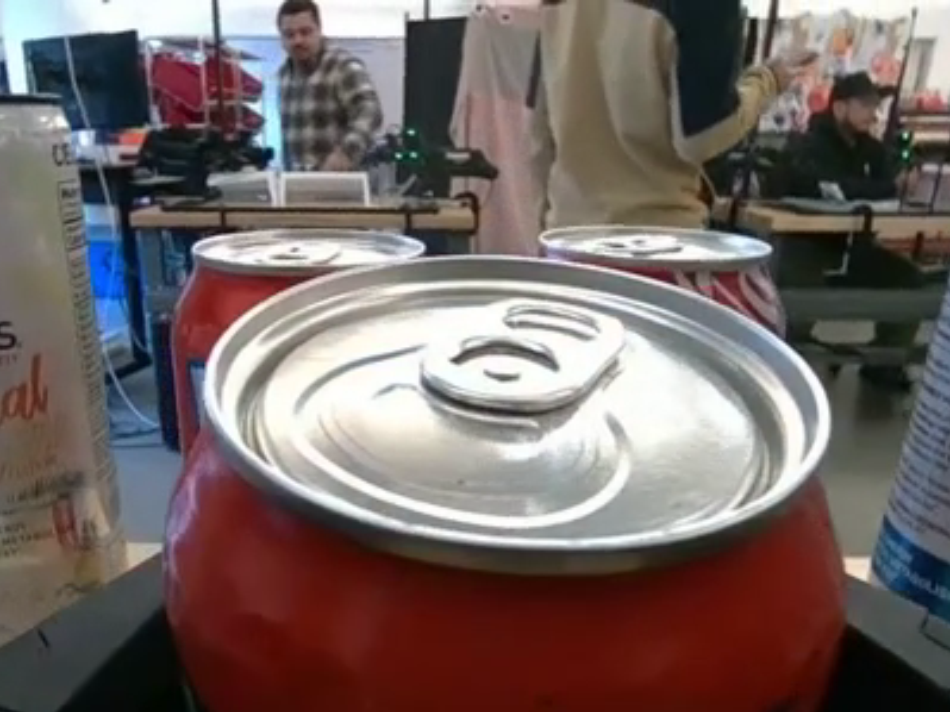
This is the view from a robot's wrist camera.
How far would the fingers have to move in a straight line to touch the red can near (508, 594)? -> roughly 5.2 centimeters
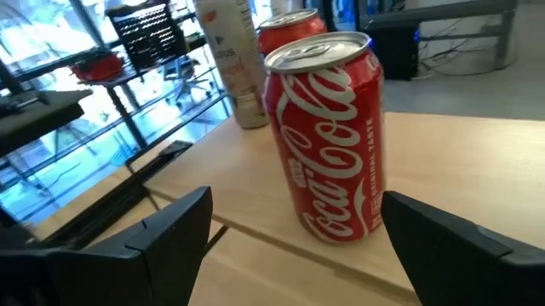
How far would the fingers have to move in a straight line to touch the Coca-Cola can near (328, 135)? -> roughly 4.1 centimeters
